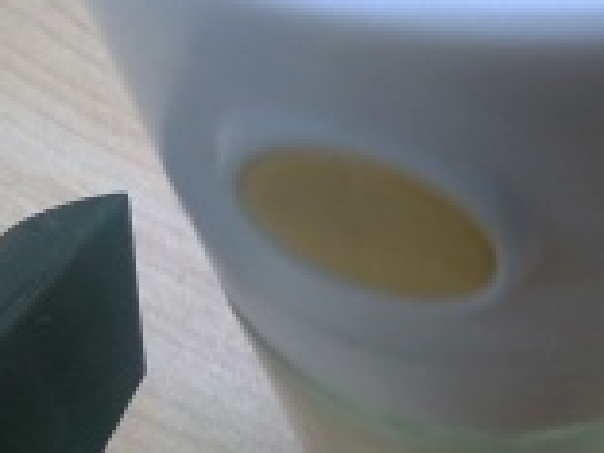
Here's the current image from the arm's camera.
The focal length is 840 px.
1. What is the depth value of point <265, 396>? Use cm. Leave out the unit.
13.4
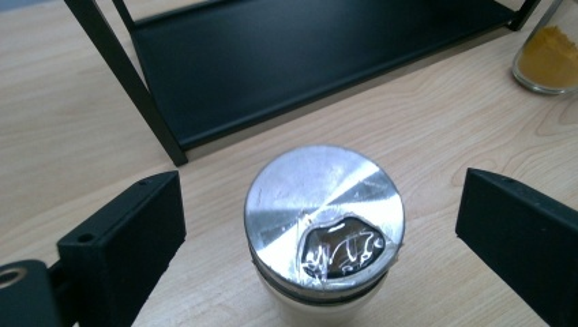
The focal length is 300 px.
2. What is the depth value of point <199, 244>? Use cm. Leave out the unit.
18.9
